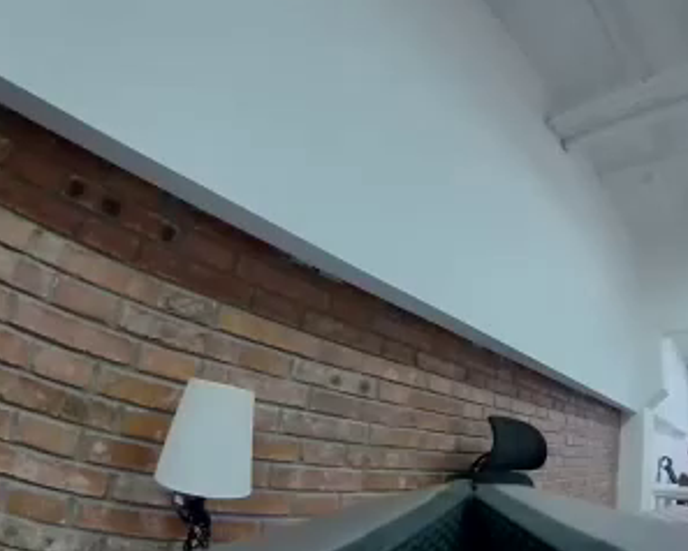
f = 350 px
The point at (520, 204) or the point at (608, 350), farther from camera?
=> It's the point at (608, 350).
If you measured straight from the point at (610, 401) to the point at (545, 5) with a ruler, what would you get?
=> I get 2.37 m.
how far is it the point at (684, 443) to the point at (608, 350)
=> Around 4.15 m, point to point.
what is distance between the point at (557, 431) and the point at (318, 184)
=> Roughly 1.55 m.
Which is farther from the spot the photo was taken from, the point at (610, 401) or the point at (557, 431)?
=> The point at (610, 401) is farther.
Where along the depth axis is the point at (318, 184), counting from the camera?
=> Depth: 0.76 m.
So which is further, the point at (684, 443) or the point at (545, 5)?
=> It's the point at (684, 443).
